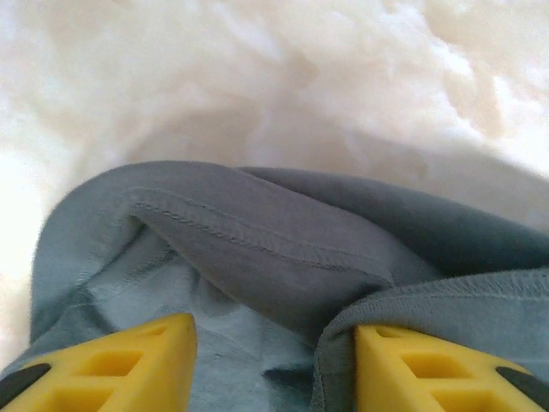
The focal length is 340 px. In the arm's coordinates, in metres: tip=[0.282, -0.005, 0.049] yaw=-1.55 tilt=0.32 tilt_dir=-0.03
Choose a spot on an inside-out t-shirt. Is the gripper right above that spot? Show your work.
Inside-out t-shirt: pixel (257, 232)
Going straight down, the gripper lands at: (271, 332)
Error right in the image ≈ -0.004 m
Error up in the image ≈ 0.028 m
Image right, in the arm's axes = (cos(yaw), sin(yaw)) = (cos(-1.55), sin(-1.55)) = (0.021, -1.000)
Image up, in the arm's axes = (-sin(yaw), cos(yaw)) = (1.000, 0.021)
Move = error right × image right + error up × image up = -0.004 × (0.021, -1.000) + 0.028 × (1.000, 0.021) = (0.028, 0.005) m
Goal = tip + move = (0.282, -0.005) + (0.028, 0.005) = (0.310, 0.000) m
Length of the move = √(0.028² + 0.005²) = 0.028 m
Lined up (within 0.02 m)? 0.028 ≥ 0.02, so no
